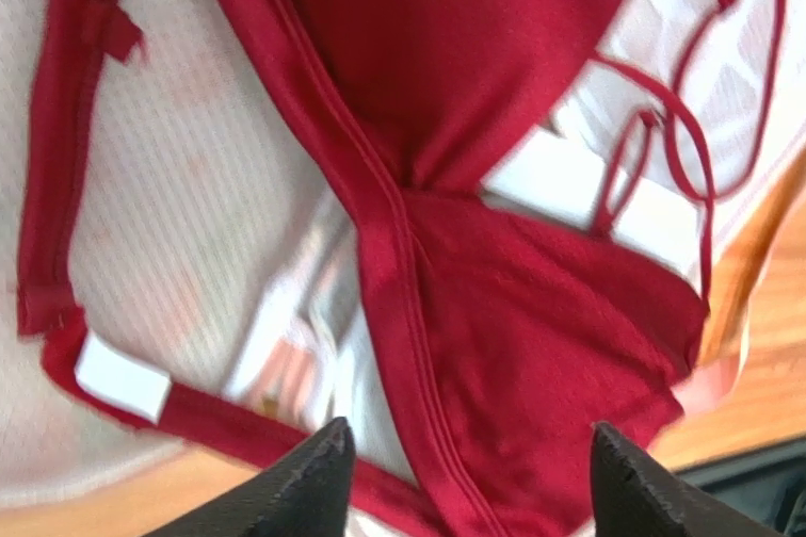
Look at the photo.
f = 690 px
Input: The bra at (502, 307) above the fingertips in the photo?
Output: yes
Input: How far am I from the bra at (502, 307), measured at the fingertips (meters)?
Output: 0.073
